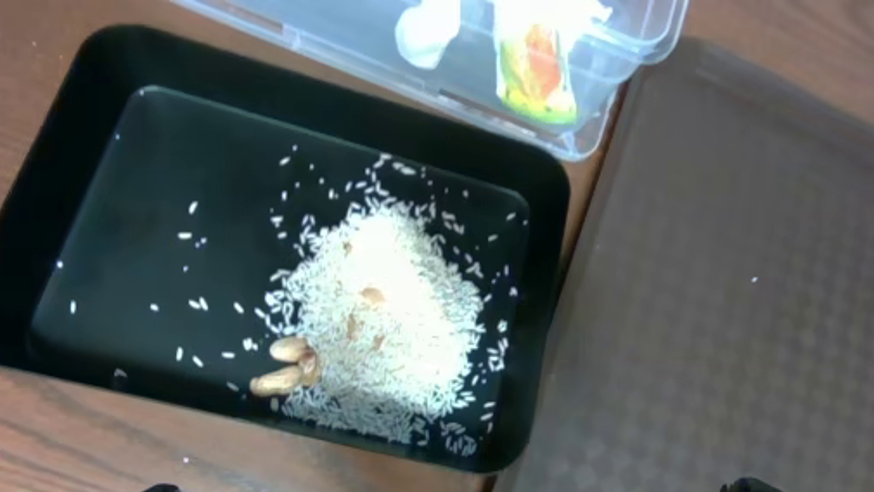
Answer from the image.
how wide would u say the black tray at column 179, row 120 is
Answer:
18.9 cm.
